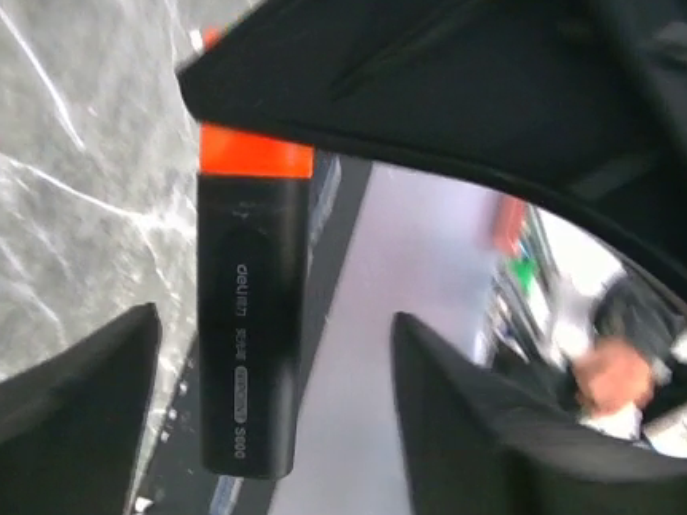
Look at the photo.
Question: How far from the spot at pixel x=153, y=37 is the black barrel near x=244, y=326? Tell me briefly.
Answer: Looks like 0.172 m.

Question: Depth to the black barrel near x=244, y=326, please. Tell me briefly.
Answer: Roughly 0.143 m.

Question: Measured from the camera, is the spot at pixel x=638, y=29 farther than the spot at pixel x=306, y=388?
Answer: no

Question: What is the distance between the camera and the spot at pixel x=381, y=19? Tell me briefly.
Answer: Depth: 0.120 m.

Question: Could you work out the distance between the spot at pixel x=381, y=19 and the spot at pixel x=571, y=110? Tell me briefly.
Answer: ~0.039 m

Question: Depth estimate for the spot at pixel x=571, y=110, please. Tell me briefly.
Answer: The spot at pixel x=571, y=110 sits about 0.111 m away.

